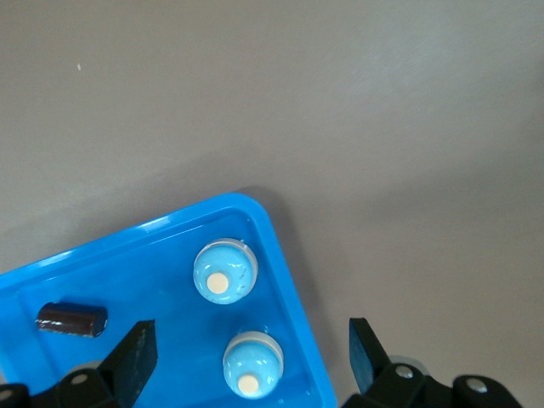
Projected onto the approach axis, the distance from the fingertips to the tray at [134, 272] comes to 19 centimetres.
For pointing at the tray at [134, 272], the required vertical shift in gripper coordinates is down.
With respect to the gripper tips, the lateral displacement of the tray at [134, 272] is 14 centimetres to the left.
